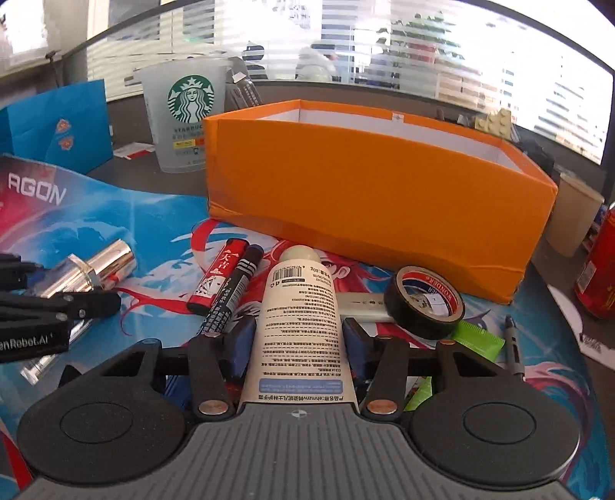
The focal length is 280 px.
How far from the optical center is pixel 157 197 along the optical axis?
0.33 meters

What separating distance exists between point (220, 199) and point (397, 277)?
0.574 ft

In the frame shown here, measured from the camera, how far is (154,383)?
0.209 feet

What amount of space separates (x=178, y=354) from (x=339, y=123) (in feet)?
1.18

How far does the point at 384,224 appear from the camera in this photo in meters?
0.20

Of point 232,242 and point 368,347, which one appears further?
point 232,242

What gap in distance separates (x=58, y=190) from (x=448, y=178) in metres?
0.50

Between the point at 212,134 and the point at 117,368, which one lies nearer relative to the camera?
the point at 117,368

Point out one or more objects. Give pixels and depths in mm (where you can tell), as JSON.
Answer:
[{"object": "off-white squeeze bottle", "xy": [300, 327], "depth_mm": 117}, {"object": "dark blue marker", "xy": [235, 289], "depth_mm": 185}, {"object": "red marker", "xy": [217, 276], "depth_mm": 197}, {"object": "black tape roll", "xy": [425, 302]}, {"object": "orange box", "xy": [369, 192], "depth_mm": 191}]

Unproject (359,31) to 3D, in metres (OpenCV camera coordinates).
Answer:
(0.107, -0.380, 0.369)

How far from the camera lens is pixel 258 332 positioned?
0.411 ft

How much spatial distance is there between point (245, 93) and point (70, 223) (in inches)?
12.34

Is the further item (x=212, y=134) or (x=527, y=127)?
(x=527, y=127)

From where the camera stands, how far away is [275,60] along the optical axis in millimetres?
442

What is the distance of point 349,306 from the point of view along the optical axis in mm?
180

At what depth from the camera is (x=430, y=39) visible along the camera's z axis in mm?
337

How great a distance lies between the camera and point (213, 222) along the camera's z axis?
281 mm

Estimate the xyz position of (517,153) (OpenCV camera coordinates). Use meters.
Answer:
(0.228, -0.105, 0.217)
